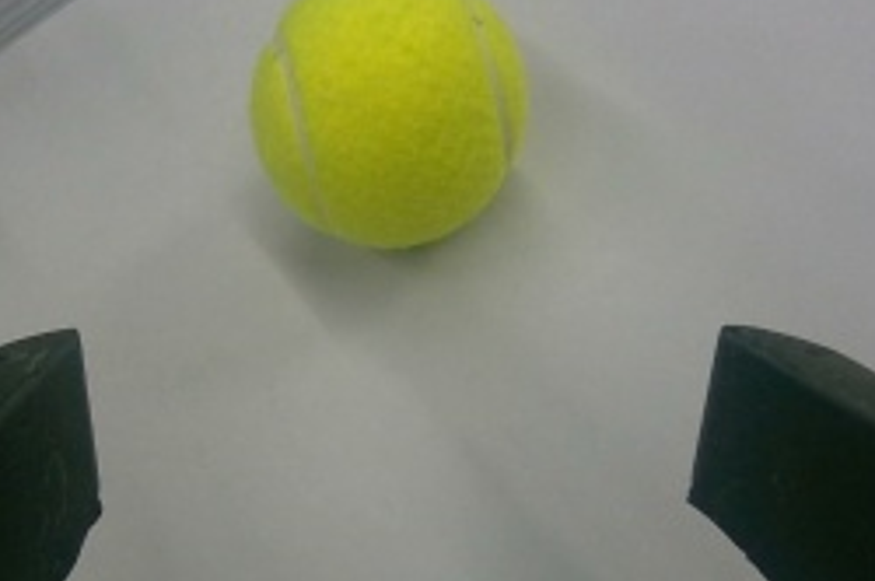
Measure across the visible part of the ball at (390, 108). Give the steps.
Physical size: about 6.2 cm
Opposite edges: (250, 108), (523, 108)
Apparent size = 523 - 250 = 273 px
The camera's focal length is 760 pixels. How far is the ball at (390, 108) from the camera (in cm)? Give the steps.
Depth = focal length * physical size / apparent size = 760 * 6.2 / 273 = 17.3 cm
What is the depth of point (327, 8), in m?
0.162
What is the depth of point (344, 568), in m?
0.178
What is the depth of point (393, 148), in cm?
16.2
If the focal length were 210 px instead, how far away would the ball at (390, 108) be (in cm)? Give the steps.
Depth = focal length * physical size / apparent size = 210 * 6.2 / 273 = 4.8 cm
